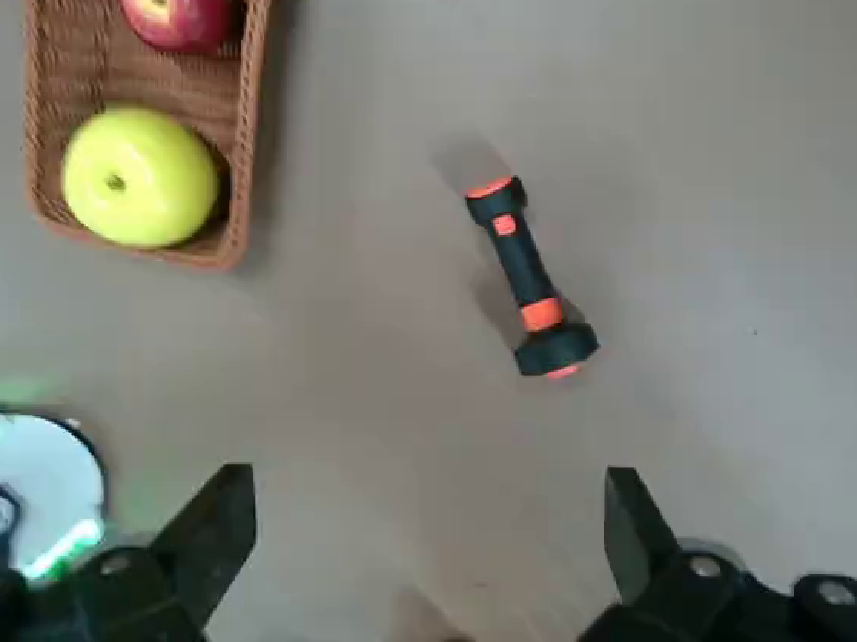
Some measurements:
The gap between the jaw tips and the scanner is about 34.2 cm.
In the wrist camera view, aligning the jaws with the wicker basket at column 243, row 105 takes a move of 17.3 cm to the left and 14.9 cm up.
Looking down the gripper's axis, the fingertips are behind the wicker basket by 33.2 cm.
